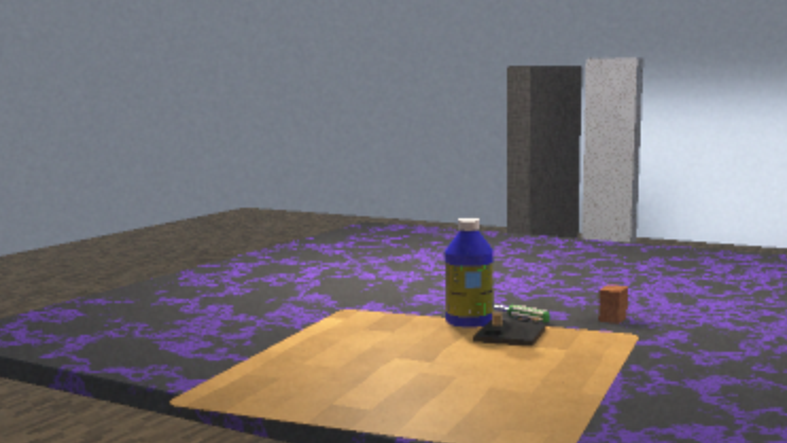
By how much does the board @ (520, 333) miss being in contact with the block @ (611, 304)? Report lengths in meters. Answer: 0.088
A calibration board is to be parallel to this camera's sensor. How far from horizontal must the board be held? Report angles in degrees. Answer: 81
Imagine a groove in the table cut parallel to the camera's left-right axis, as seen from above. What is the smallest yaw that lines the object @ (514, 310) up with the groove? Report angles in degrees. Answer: 46
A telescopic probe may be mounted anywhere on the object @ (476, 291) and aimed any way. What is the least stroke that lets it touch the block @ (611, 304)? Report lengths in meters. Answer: 0.149
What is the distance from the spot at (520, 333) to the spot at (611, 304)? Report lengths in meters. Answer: 0.156
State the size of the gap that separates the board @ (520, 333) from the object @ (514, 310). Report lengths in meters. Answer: 0.022
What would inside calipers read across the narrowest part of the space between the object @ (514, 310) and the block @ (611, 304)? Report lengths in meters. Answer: 0.069
